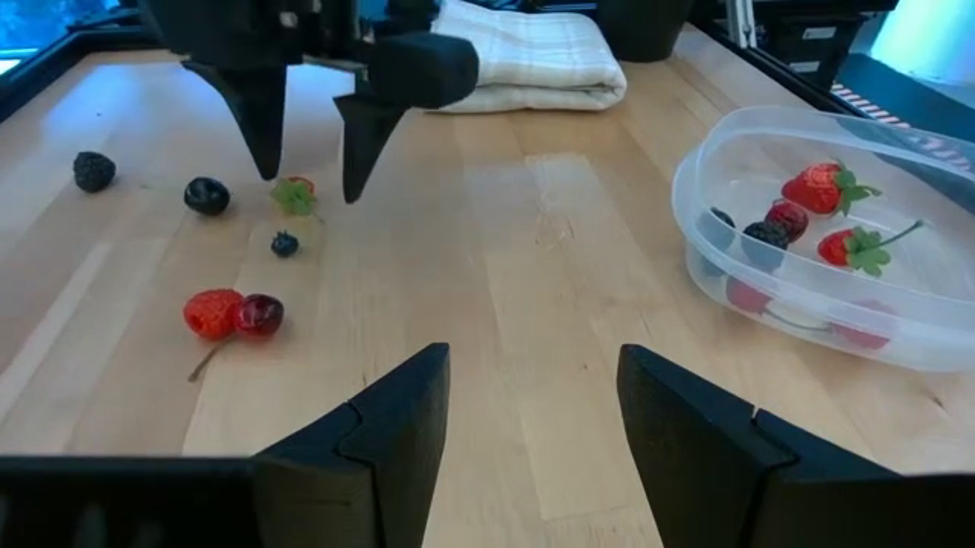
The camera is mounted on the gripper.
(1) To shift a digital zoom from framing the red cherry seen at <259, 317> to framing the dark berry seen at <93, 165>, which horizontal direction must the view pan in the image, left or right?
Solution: left
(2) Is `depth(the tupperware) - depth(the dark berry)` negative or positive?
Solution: negative
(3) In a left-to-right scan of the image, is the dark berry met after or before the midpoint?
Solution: before
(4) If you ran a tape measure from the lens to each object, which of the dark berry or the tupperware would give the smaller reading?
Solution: the tupperware
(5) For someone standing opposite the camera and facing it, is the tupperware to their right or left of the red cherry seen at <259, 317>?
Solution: left
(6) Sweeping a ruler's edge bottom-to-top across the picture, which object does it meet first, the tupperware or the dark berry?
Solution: the tupperware
